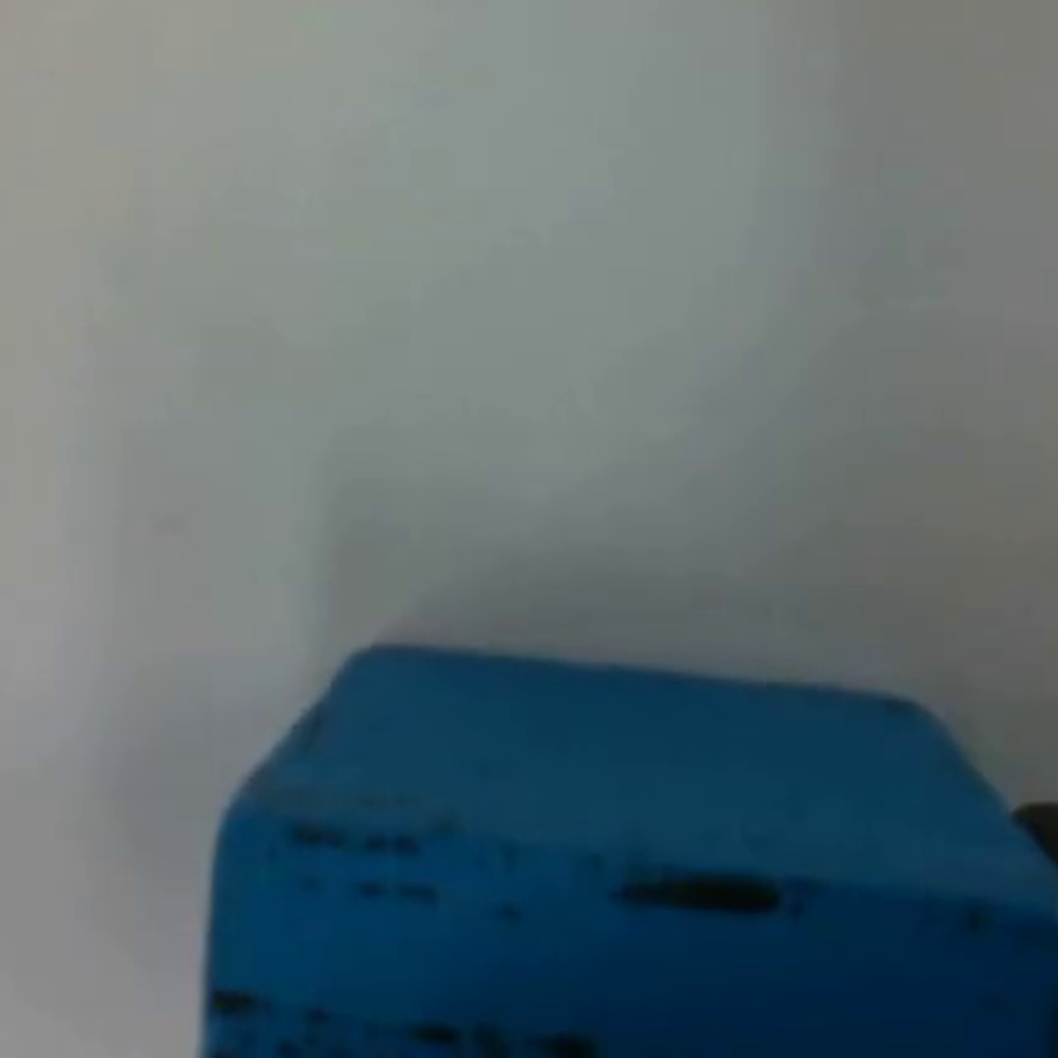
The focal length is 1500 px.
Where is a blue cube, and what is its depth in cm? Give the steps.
Position in the image: (641, 863)
Opposite edges: (216, 851), (1039, 851)
Size in pixels = 1039 − 216 = 823 px
Actual size ≈ 5.3 cm
Depth = focal length × actual size / size in pixels = 1500 × 5.3 / 823 = 9.7 cm
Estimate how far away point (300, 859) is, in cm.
9.4
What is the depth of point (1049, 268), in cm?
13.2
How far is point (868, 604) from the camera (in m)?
0.14
